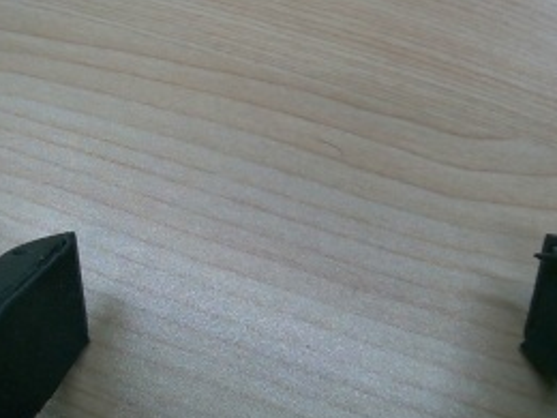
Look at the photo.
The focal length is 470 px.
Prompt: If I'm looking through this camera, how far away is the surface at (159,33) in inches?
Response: 5.4

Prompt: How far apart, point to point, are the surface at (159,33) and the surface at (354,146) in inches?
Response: 2.7

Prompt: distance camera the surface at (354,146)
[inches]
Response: 4.7

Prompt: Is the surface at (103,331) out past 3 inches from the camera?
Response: yes

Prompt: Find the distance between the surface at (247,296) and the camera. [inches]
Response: 3.9

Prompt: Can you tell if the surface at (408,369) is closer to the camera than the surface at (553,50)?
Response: yes

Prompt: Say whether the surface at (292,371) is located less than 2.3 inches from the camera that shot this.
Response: no

